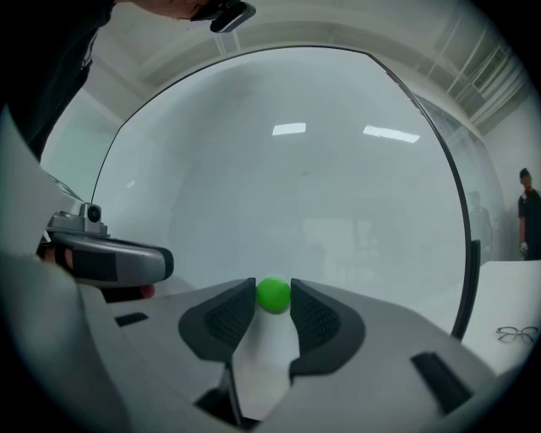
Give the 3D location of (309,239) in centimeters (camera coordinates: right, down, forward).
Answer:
(3.9, 2.4, 12.6)

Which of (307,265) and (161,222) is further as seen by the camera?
(161,222)

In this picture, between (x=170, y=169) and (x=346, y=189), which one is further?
(x=170, y=169)

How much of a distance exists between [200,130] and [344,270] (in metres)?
0.301

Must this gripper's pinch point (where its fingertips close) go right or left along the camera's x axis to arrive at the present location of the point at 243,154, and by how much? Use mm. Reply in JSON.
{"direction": "left", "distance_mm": 31}

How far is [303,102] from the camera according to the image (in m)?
0.158

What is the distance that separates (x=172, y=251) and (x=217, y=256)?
8.1cm

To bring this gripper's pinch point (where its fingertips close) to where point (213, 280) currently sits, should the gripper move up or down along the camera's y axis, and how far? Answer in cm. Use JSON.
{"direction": "down", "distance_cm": 2.4}

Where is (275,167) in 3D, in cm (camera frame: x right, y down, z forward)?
(0.5, -5.9, 14.8)

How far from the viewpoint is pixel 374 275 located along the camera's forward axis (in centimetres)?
10.5

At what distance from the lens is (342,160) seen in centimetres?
13.5

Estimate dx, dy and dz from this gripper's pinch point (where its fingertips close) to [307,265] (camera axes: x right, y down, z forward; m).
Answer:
(0.045, -0.001, 0.022)

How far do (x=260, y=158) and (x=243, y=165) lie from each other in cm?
2.3

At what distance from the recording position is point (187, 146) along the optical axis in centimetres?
18.6

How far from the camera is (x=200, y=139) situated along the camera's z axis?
183mm

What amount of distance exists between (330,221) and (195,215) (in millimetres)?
165

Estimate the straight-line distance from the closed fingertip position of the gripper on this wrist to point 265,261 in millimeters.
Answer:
25

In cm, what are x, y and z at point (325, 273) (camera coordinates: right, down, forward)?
(5.7, 6.1, 12.4)

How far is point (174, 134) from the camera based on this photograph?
0.205 meters

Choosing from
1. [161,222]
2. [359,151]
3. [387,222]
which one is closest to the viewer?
[387,222]

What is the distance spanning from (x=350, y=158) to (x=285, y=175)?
0.084 metres

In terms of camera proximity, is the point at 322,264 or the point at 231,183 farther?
the point at 231,183

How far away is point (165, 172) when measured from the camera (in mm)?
180

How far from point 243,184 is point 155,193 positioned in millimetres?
167

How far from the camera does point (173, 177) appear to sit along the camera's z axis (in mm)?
175

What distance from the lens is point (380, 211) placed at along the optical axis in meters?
0.116

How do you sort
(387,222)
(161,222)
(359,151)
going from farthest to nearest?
(161,222), (359,151), (387,222)
